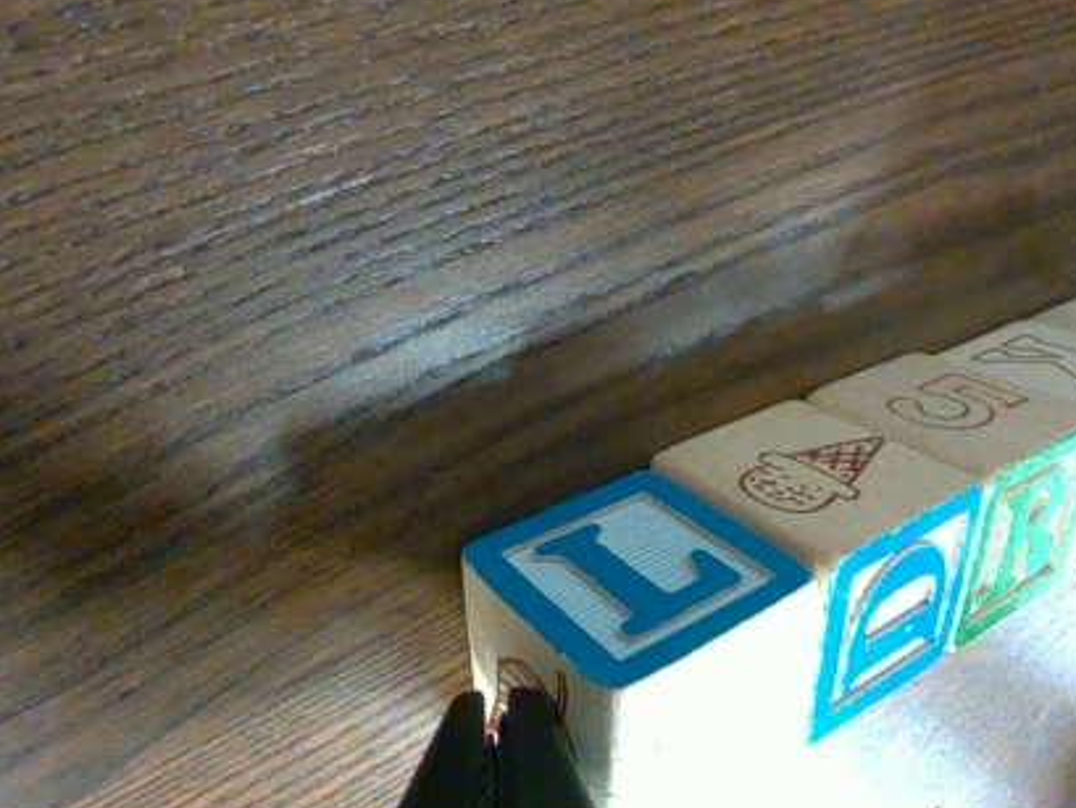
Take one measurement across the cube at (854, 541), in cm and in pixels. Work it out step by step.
True size ≈ 4.1 cm
Opposite edges: (777, 407), (927, 667)
Size in pixels = √((927 - 777)² + (667 - 407)²) = 300 px
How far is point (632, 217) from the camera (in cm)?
10.0
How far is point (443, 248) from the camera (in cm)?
8.8
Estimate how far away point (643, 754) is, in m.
0.087
